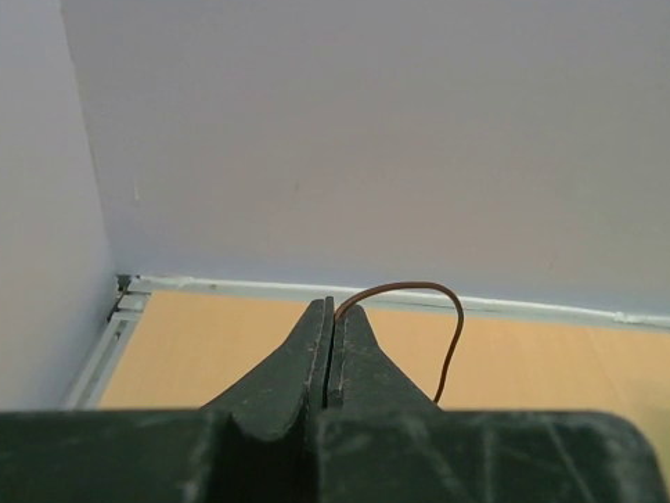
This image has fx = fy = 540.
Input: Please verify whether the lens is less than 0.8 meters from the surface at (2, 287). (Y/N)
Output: Y
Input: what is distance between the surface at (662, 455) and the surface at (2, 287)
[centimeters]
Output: ~59.0 centimeters
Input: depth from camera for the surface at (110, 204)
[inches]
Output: 23.8 inches.
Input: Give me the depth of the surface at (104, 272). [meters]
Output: It's 0.624 meters away.
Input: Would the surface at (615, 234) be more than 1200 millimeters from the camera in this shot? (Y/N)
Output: N
